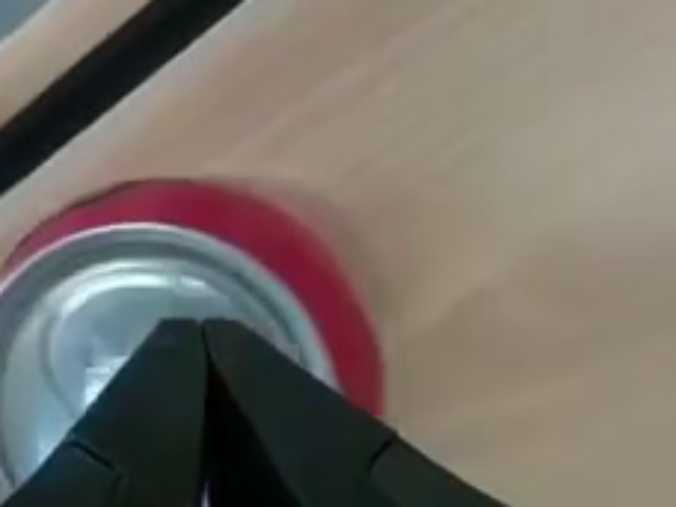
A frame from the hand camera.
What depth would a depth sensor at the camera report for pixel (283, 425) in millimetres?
80

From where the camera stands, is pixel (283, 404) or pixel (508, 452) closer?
pixel (283, 404)

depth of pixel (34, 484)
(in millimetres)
66

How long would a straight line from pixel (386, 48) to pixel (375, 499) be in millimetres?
191

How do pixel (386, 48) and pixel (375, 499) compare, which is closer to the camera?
pixel (375, 499)

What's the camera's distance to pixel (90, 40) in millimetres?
278

